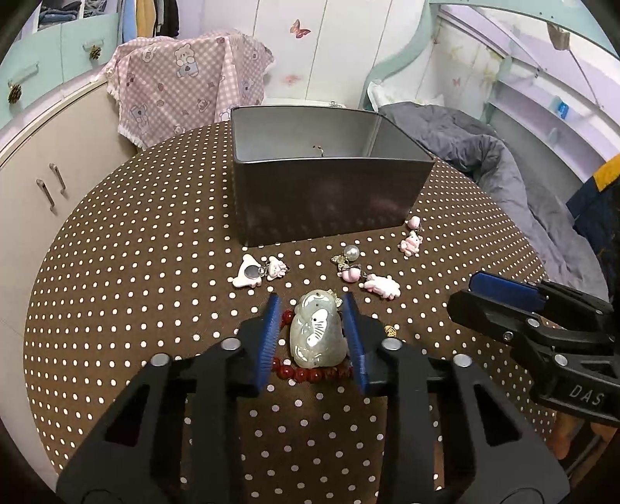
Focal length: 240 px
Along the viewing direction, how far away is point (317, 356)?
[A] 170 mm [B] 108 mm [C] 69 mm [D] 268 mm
[B] 108 mm
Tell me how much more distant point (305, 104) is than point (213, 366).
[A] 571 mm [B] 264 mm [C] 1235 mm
[C] 1235 mm
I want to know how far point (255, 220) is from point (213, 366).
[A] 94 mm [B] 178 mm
[A] 94 mm
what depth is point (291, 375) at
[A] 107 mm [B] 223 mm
[A] 107 mm
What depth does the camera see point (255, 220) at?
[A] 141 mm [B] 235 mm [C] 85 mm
[A] 141 mm
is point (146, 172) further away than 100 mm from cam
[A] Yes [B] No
[A] Yes
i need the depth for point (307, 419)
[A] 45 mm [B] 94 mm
[B] 94 mm
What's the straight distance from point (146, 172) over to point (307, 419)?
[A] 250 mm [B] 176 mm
[A] 250 mm
